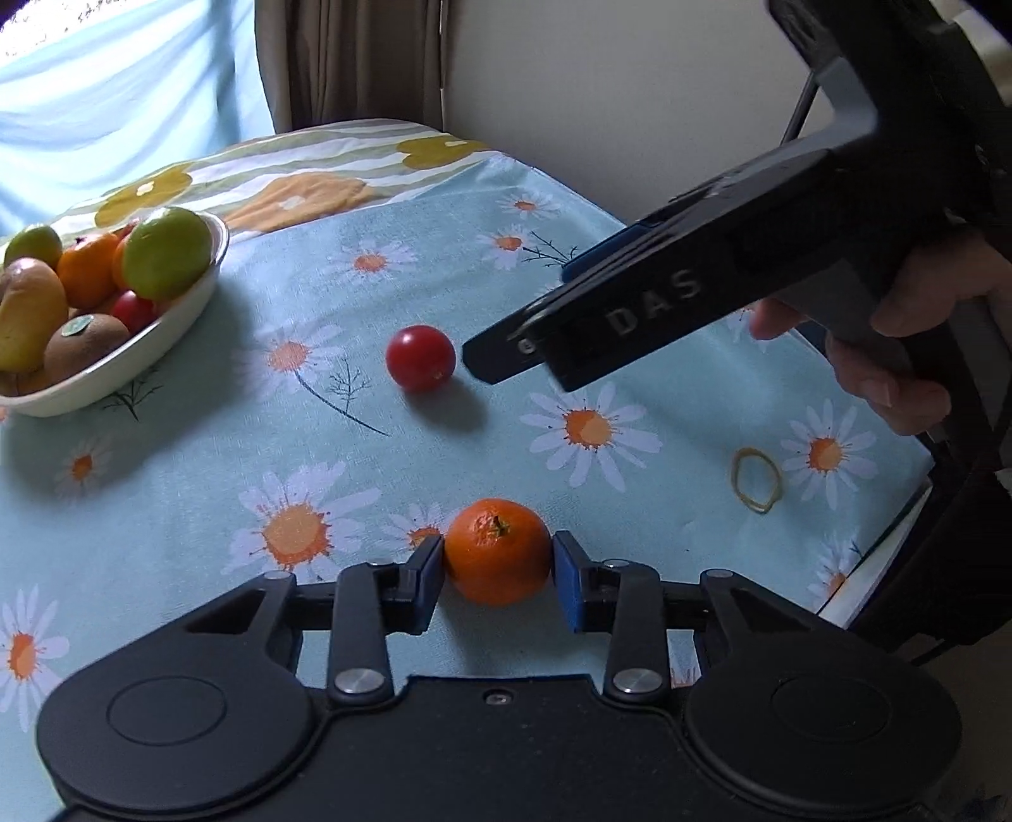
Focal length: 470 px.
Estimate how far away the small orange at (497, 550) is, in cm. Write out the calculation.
Actual size ≈ 3.4 cm
Edge pixels: (497, 498), (497, 606)
Apparent size = 606 − 498 = 108 px
Distance from the camera = focal length × actual size / apparent size = 470 × 3.4 / 108 = 14.8 cm
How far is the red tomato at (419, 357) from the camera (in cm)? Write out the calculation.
Actual size ≈ 3.2 cm
Edge pixels: (409, 326), (431, 391)
Apparent size = √((431 − 409)² + (391 − 326)²) = 69 px
Distance from the camera = focal length × actual size / apparent size = 470 × 3.2 / 69 = 21.8 cm
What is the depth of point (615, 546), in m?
0.179
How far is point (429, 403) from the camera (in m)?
0.216
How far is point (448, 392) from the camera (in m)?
0.221
